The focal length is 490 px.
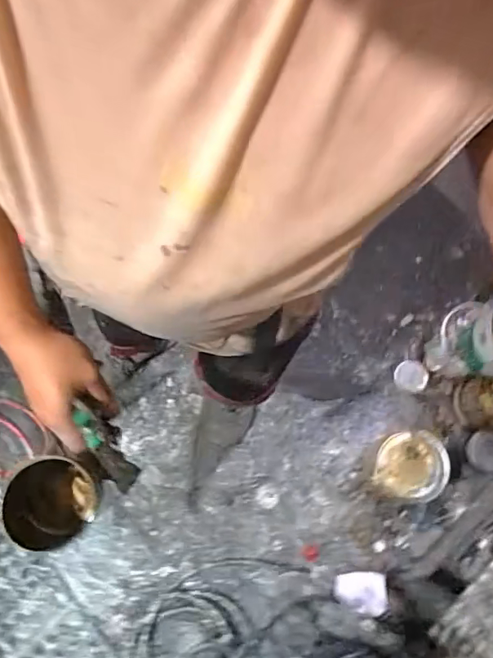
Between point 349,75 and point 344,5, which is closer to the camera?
point 344,5

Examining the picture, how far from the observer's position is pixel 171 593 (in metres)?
1.22

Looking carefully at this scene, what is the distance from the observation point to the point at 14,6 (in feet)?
0.70

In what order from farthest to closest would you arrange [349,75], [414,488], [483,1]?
[414,488] → [349,75] → [483,1]

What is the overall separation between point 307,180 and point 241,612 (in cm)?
121.9

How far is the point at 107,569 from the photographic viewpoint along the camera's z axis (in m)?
1.23

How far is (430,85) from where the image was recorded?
0.690 feet

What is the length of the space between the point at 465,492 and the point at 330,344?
52.0 cm

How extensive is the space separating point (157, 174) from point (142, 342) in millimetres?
1176

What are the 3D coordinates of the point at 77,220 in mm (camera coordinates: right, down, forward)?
(-112, -72, 328)

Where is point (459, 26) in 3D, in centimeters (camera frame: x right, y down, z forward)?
(8.2, -11.7, 19.1)

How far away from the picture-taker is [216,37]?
0.687 ft

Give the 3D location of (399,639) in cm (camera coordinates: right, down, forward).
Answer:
(32.8, 66.5, 105.8)

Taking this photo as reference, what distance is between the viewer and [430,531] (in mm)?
1289

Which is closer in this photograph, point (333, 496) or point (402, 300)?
point (333, 496)

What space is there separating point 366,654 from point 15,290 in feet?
3.40

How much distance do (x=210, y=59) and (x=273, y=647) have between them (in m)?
1.30

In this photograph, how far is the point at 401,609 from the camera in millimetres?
1088

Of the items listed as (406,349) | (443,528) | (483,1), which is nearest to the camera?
(483,1)

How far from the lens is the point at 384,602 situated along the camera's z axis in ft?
3.67

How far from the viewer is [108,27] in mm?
217

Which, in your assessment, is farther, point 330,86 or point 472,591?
point 472,591

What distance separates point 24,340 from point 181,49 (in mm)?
333
